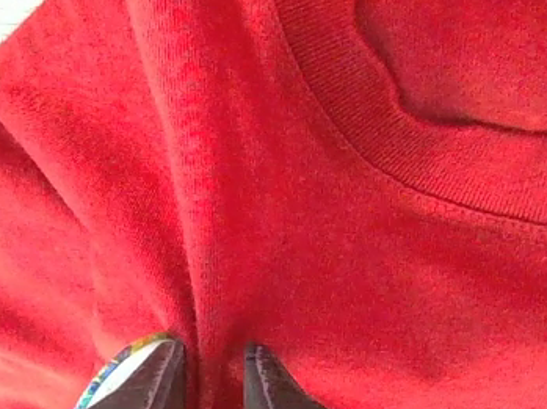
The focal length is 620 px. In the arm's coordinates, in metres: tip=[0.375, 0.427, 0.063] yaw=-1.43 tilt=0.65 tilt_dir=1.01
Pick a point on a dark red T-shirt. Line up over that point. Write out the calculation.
Dark red T-shirt: pixel (365, 141)
Going straight down, the gripper lands at: (215, 349)
Gap right in the image ≈ 0.024 m
Gap up in the image ≈ 0.049 m
Image right, in the arm's axes = (cos(yaw), sin(yaw)) = (cos(-1.43), sin(-1.43)) = (0.140, -0.990)
Image up, in the arm's axes = (-sin(yaw), cos(yaw)) = (0.990, 0.140)
Move = gap right * image right + gap up * image up = 0.024 * (0.140, -0.990) + 0.049 * (0.990, 0.140) = (0.052, -0.017) m
Goal = tip + move = (0.375, 0.427) + (0.052, -0.017) = (0.427, 0.410) m
Length of the move = sqrt(0.052^2 + (-0.017)^2) = 0.055 m
Lined up already (within 0.02 m)? 0.055 >= 0.02, so no
